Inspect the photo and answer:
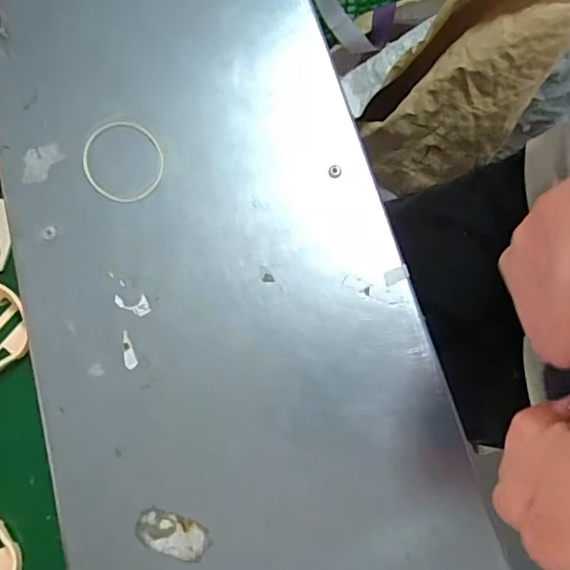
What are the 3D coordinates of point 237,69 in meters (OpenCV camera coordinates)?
(-0.033, -0.151, 0.388)

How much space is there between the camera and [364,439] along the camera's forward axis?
335 millimetres

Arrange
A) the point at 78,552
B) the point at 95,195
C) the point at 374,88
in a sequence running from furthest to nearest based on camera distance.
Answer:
the point at 374,88, the point at 95,195, the point at 78,552

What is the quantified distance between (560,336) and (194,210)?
0.241 m

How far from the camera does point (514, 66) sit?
2.010 ft

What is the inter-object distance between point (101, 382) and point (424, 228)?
276 millimetres

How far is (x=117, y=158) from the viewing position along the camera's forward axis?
0.370 metres

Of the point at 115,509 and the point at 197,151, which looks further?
the point at 197,151

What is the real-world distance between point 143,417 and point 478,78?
1.751ft

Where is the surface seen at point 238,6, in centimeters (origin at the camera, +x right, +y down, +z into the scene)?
(-3.4, -20.2, 40.3)

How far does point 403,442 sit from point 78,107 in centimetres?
30.6

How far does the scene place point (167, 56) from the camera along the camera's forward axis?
389 millimetres

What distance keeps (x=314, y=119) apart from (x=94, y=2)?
0.592 feet

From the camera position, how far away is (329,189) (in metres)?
0.367

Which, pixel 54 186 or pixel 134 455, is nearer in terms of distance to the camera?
pixel 134 455

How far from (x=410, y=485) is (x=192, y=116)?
276 mm

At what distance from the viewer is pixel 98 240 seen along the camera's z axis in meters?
0.360

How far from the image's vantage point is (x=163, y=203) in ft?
1.192

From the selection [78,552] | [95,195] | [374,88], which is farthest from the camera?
[374,88]

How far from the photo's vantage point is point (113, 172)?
369 mm

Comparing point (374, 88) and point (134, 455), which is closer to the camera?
point (134, 455)

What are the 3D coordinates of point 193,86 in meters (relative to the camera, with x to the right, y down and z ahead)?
(-0.063, -0.138, 0.386)

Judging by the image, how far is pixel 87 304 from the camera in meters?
0.351
